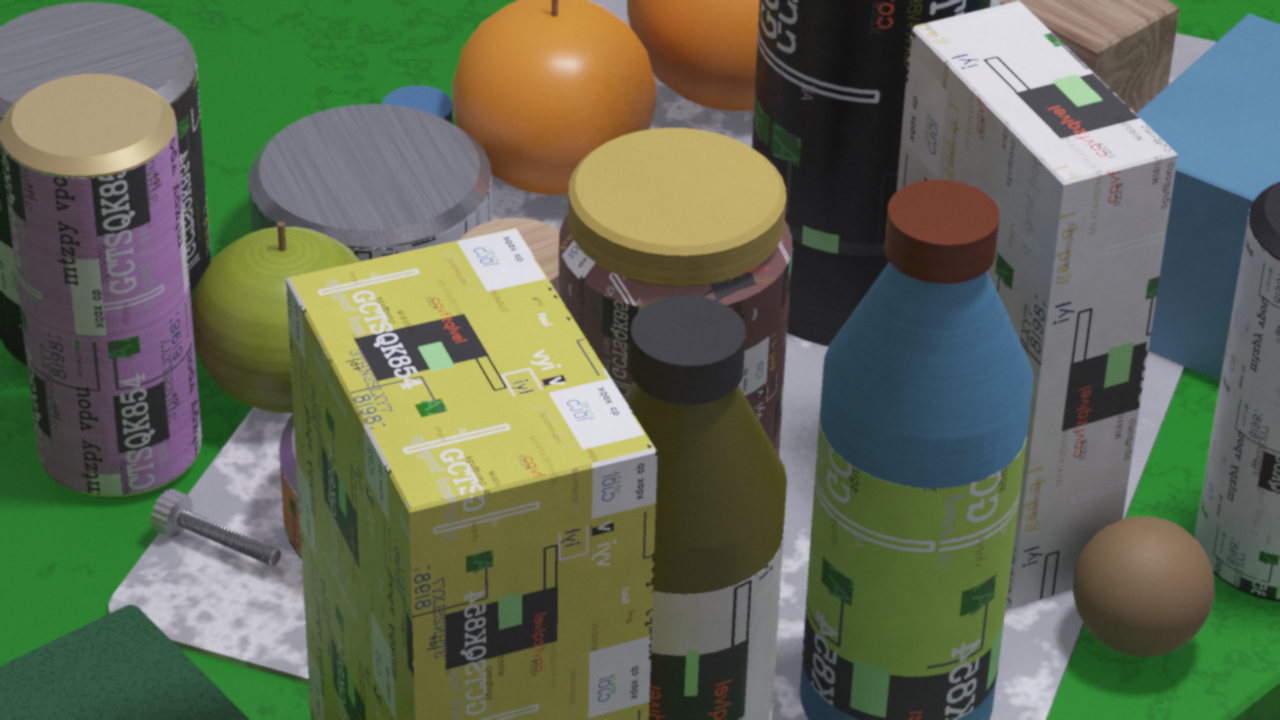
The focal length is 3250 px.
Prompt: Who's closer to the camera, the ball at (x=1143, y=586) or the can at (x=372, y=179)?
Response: The ball

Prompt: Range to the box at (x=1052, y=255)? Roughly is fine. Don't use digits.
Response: Ninety-three centimetres

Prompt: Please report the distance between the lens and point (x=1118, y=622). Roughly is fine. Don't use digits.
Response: Ninety-eight centimetres

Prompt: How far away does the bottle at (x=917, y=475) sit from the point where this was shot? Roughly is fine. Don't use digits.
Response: Eighty-nine centimetres

